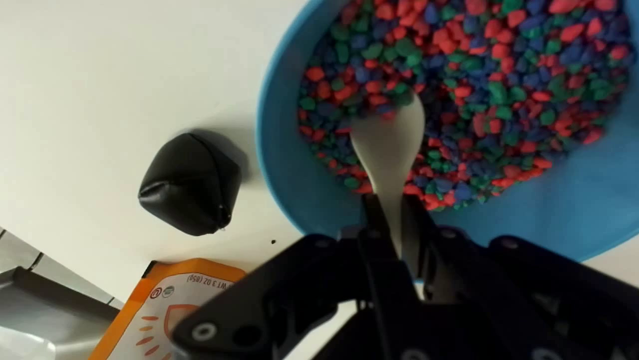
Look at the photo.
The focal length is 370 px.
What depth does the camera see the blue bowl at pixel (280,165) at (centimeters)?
It's 16.7 cm away.

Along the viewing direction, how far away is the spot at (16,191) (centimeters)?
Maybe 29.2 cm.

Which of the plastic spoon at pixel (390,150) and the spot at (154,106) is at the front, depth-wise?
The plastic spoon at pixel (390,150) is nearer.

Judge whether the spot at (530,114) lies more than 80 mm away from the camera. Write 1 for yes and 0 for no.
1

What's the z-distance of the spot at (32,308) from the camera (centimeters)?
It's about 116.9 cm away.

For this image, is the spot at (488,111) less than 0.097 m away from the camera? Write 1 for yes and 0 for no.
0

